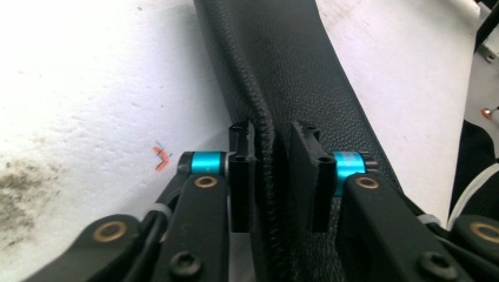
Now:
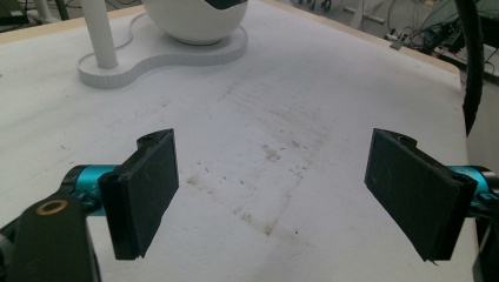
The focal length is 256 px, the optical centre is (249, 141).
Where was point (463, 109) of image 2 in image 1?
[476, 35]
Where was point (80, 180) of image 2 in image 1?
on the gripper
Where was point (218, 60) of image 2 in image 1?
out of view
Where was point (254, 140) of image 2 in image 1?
out of view
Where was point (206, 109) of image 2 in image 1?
out of view
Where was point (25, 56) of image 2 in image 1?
out of view
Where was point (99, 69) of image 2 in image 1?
out of view
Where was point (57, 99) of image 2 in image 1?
out of view
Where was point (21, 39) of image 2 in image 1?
out of view
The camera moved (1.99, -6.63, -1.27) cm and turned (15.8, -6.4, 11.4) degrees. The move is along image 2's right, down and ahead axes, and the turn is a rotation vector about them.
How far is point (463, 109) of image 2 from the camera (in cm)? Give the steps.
Same point in image 1: (476, 35)
Lens distortion: small
Without the rotation = (476, 35) rotated by (-15.8, 6.4, -11.4) degrees = (486, 60)
Shift in y = 60 − 109 = -49 px
Pixels from centre = 60 − 141 = -81 px
Depth = (focal length × move down − pixels from centre × move ahead) / shift = (256 × (-6.63) − (-81) × (-1.27)) / (-49) = (-1697.28 − 102.87) / (-49) = -1800.15 / (-49) = 36.7 cm
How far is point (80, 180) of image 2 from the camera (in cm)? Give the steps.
Same point in image 1: it moves with the camera, so can't triangulate
Depth by eye ≈ 7.8 cm
